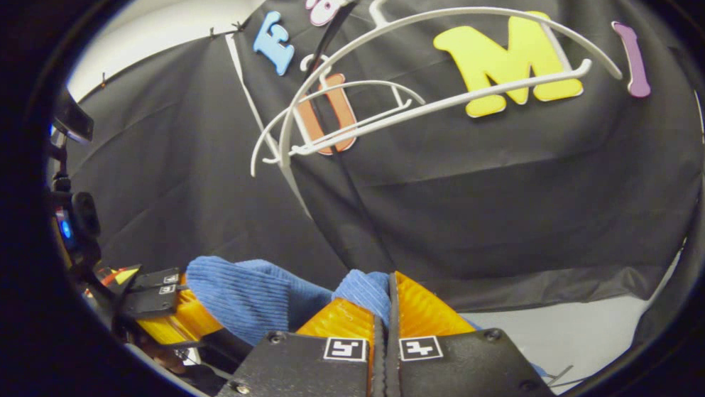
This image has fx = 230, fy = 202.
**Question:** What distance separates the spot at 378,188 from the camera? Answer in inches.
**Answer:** 29.4

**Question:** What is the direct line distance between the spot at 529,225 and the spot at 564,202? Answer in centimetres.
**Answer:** 16.9

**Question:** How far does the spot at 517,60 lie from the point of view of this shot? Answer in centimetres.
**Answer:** 35.6

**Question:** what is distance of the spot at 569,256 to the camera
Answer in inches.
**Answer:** 24.8

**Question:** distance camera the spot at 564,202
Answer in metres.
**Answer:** 0.543

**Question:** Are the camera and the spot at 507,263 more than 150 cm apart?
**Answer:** no

